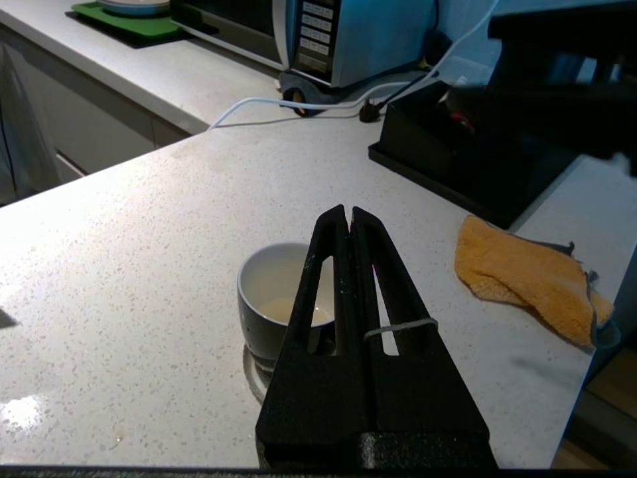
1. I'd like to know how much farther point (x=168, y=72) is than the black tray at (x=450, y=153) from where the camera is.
28.1 centimeters
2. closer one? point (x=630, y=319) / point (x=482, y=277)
point (x=482, y=277)
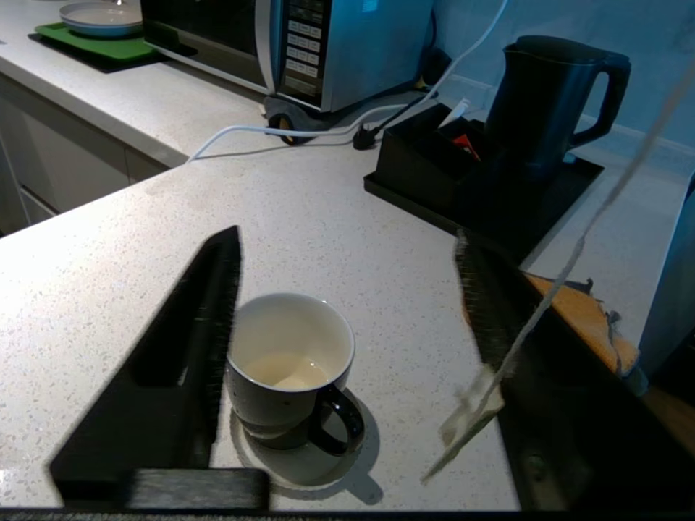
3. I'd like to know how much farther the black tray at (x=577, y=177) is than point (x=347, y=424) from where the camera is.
47.2 centimeters
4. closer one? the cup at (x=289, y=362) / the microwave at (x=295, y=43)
the cup
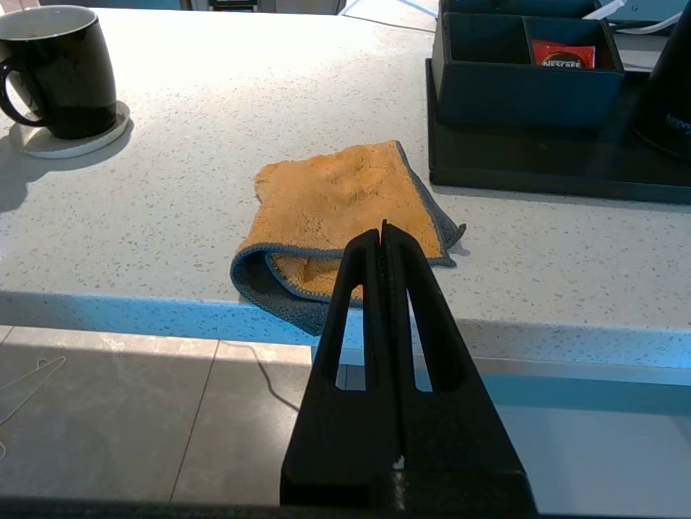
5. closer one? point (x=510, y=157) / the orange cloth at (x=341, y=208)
the orange cloth at (x=341, y=208)
